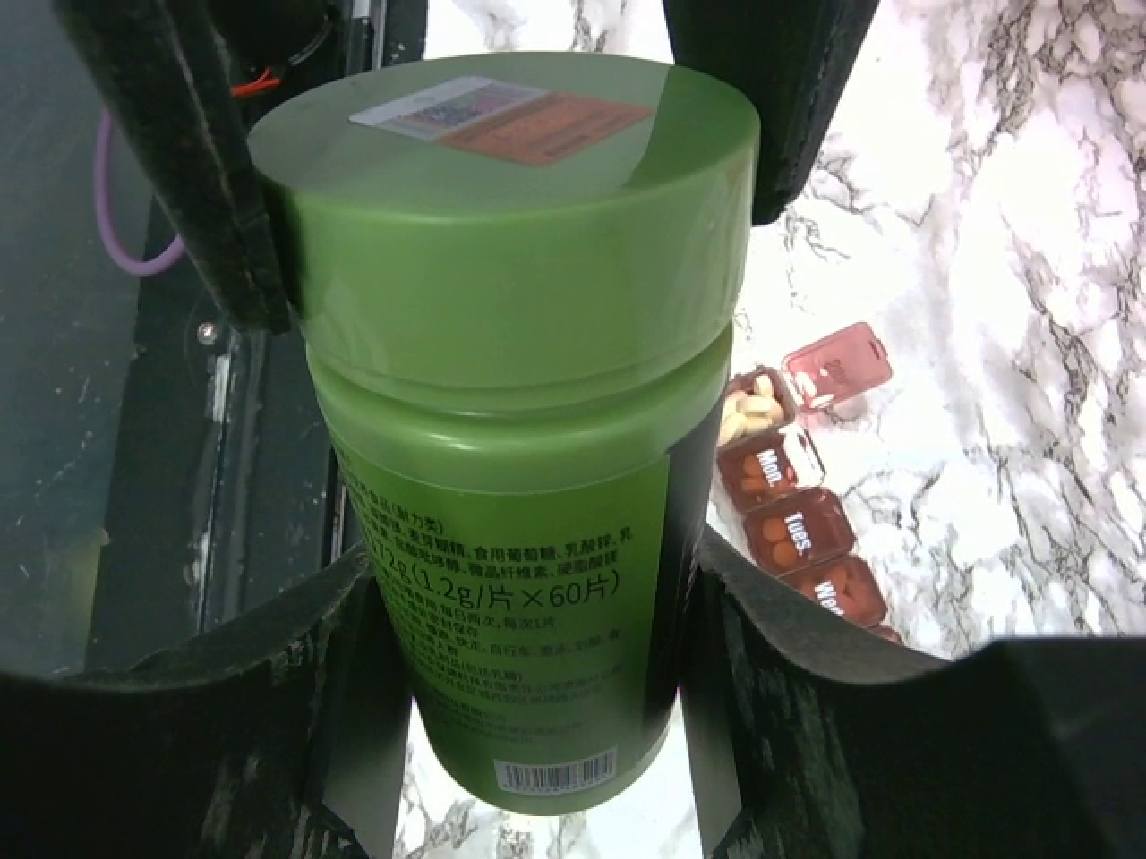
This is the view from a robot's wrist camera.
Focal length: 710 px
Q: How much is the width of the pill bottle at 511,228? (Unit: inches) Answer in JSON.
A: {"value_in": 1.7}
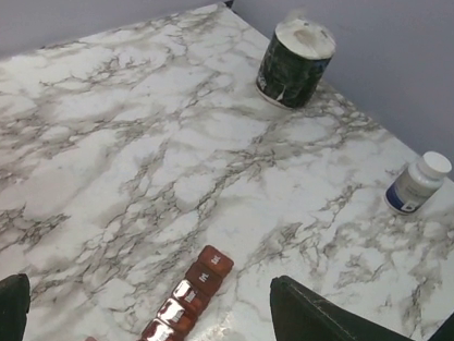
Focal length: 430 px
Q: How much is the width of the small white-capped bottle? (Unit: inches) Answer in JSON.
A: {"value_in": 2.0}
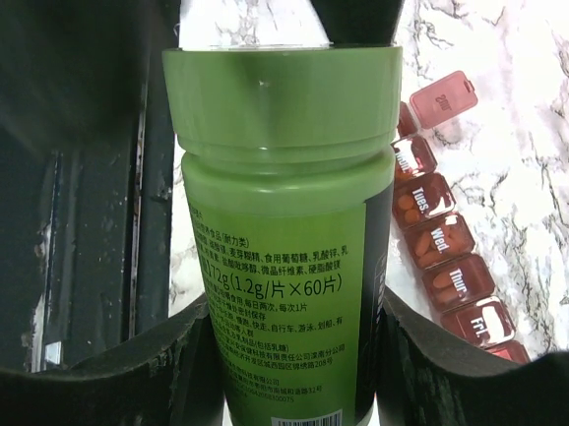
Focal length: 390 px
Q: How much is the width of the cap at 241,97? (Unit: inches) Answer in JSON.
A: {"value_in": 0.6}
